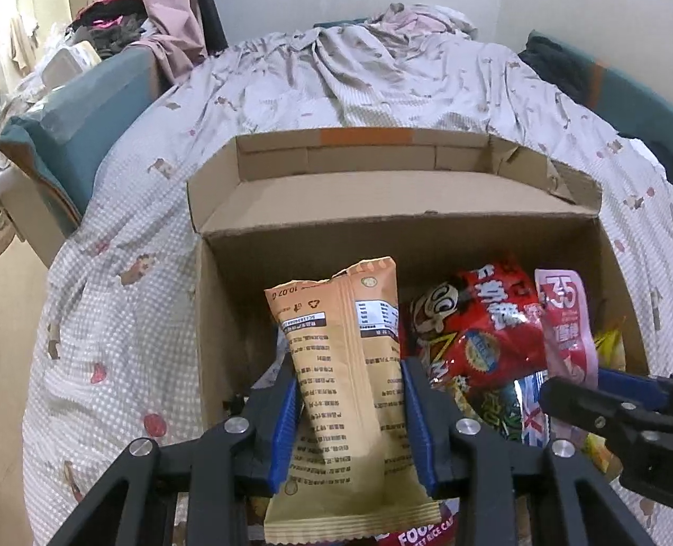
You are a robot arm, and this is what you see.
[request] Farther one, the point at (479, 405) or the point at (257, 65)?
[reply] point at (257, 65)
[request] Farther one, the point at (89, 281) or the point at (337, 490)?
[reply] point at (89, 281)
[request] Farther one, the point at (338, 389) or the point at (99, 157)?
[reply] point at (99, 157)
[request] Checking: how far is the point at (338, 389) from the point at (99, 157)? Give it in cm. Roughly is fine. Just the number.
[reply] 49
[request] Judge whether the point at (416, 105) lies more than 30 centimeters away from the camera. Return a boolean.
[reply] true
